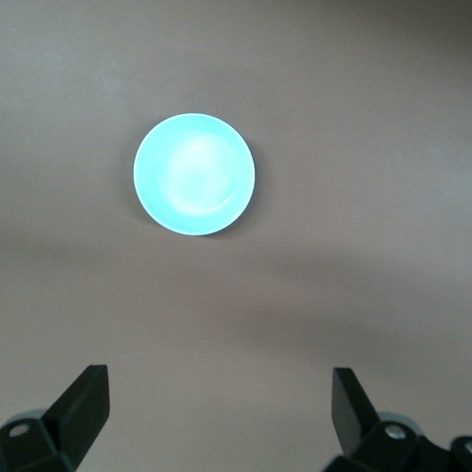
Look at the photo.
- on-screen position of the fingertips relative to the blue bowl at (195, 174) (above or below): below
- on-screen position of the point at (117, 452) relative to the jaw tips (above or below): below
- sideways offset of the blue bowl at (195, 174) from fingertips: 4.5 centimeters to the left
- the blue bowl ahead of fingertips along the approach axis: 25.9 centimeters
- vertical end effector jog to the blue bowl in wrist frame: 9.8 centimeters up
